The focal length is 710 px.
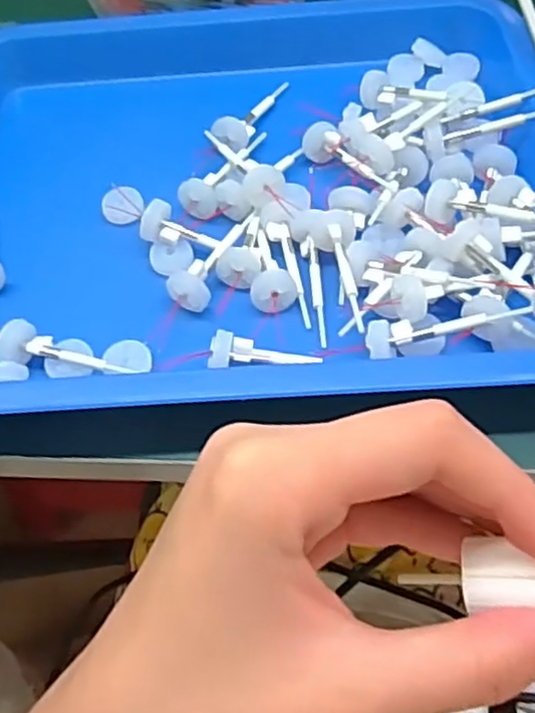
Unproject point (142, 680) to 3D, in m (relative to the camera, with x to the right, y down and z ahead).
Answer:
(-0.027, 0.068, 0.159)

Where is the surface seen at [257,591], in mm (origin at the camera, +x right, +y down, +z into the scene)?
(-2, 48, 152)

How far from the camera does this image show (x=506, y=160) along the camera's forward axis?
348 mm

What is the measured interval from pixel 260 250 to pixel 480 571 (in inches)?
7.76

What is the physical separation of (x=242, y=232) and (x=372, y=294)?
0.073 metres

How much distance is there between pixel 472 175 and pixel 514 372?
0.383 feet

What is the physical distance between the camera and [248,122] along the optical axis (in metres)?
0.384

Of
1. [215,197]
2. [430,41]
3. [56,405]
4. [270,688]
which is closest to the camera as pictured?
[270,688]

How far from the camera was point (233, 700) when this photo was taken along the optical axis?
15.1cm

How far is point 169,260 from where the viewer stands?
339 millimetres

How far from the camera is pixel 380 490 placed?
0.507 feet

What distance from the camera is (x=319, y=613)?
0.519 feet

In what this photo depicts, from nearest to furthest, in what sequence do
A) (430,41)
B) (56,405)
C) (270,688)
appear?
(270,688) < (56,405) < (430,41)

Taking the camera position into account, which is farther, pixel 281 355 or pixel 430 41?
pixel 430 41

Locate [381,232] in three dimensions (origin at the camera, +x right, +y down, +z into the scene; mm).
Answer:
(55, -60, 335)

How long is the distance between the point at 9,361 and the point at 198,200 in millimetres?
118

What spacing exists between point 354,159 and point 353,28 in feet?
0.440

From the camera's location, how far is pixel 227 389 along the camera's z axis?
301 millimetres

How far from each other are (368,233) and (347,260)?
3.2 centimetres

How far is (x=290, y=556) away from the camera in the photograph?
15.4 cm

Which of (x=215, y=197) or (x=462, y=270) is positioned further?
(x=215, y=197)

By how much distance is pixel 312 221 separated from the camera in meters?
0.323

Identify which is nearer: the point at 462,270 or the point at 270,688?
the point at 270,688
